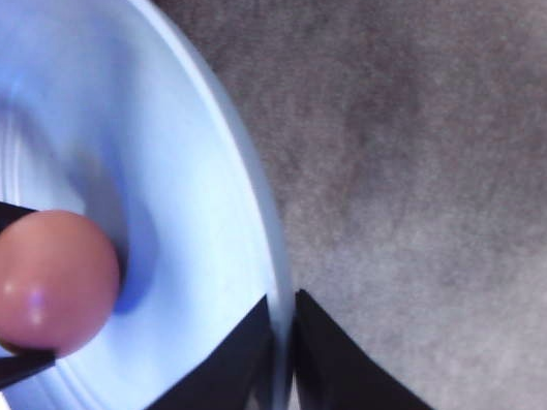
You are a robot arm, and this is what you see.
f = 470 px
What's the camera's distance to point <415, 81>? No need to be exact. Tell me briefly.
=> The distance between the lens and point <415, 81> is 19cm.
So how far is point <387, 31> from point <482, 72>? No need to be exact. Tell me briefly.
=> Point <387, 31> and point <482, 72> are 4cm apart.
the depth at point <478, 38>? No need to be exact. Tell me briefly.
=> The image puts point <478, 38> at a depth of 18cm.
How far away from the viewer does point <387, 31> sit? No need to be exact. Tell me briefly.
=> The camera sees point <387, 31> at a depth of 20cm.
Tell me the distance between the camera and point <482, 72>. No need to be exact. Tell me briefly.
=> In camera coordinates, point <482, 72> has a depth of 17cm.
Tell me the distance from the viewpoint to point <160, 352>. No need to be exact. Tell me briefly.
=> Point <160, 352> sits 18cm from the camera.
